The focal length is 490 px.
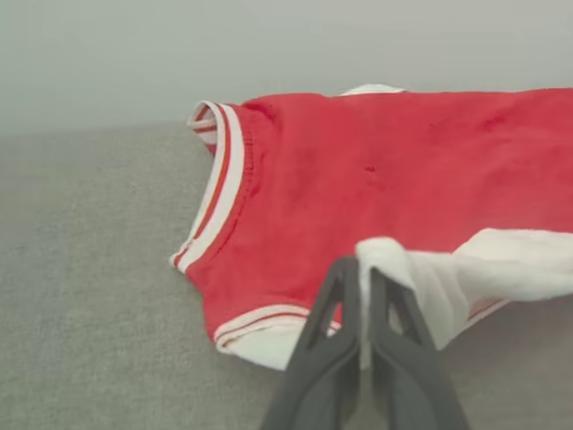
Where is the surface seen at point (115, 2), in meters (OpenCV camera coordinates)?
(-0.154, -0.196, 0.492)

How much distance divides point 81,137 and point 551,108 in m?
0.358

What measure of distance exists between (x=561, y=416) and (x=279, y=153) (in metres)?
0.203

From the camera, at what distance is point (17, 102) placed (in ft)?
1.768

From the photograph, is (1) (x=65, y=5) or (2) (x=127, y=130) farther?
(1) (x=65, y=5)

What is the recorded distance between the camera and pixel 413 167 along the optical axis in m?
0.313

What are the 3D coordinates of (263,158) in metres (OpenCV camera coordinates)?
(-0.012, -0.033, 0.300)

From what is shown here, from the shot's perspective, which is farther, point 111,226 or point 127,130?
point 127,130

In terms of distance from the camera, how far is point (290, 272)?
238 millimetres

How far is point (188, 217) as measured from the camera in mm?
294

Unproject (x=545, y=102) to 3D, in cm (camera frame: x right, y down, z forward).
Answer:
(21.0, -9.4, 37.1)

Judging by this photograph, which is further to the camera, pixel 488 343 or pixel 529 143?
pixel 529 143

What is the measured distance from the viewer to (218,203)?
0.273 m

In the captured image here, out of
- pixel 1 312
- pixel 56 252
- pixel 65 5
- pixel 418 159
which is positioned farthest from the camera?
pixel 65 5

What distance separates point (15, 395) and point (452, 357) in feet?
0.585

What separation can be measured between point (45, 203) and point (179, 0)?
273 mm

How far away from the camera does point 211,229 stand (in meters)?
0.264

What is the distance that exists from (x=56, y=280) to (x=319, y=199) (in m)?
0.136

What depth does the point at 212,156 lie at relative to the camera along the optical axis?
0.353 metres

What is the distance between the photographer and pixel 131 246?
0.904 feet

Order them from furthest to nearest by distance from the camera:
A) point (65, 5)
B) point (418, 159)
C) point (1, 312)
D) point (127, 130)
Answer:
point (65, 5) > point (127, 130) > point (418, 159) > point (1, 312)

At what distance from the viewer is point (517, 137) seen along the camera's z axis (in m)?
0.340

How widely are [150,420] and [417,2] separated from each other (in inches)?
19.06
